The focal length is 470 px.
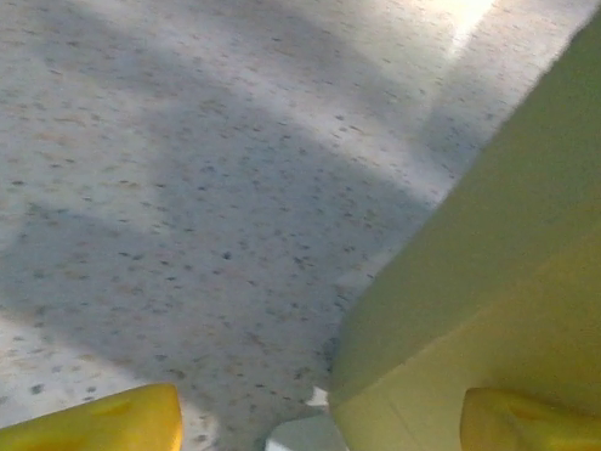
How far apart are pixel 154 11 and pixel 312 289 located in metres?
0.19

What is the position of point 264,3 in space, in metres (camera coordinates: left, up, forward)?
(0.023, 0.141, 0.304)

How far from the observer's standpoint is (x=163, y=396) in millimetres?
84

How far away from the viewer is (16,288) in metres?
0.15

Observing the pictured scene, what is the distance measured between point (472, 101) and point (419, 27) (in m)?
0.08

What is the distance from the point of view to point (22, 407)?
0.13 metres

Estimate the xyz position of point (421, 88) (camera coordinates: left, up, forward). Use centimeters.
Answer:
(-7.6, 8.5, 29.4)

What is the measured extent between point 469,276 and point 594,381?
1.03 inches

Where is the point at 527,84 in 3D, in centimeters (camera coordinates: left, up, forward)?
(-16.5, 10.2, 34.0)

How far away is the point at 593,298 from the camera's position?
0.07 metres

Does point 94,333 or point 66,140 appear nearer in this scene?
point 94,333

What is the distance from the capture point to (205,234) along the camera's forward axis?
0.599 ft

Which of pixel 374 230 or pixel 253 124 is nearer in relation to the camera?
pixel 374 230

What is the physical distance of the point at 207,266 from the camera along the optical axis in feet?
0.57

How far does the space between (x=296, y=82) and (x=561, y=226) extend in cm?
21.4

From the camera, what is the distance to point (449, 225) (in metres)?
0.11

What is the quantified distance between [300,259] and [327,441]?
69 mm

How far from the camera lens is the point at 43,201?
17.2cm

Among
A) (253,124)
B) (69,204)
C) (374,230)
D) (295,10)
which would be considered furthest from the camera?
(295,10)

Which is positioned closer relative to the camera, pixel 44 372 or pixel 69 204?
pixel 44 372

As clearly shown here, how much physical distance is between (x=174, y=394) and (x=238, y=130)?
15.4 cm

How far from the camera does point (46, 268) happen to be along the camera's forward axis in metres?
0.16

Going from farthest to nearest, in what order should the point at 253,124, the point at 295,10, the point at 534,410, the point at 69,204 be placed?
the point at 295,10 → the point at 253,124 → the point at 69,204 → the point at 534,410
